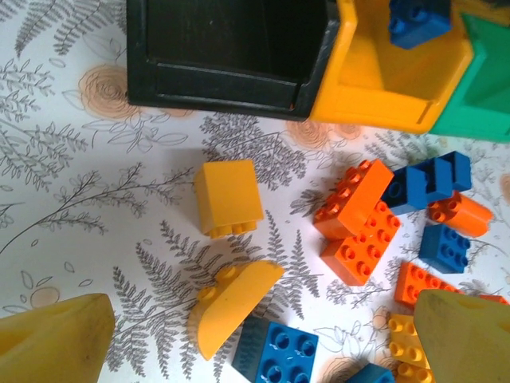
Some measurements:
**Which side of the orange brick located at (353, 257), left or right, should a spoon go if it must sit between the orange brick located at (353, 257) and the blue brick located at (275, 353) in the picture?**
left

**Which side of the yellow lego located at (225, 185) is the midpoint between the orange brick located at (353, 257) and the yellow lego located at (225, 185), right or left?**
right

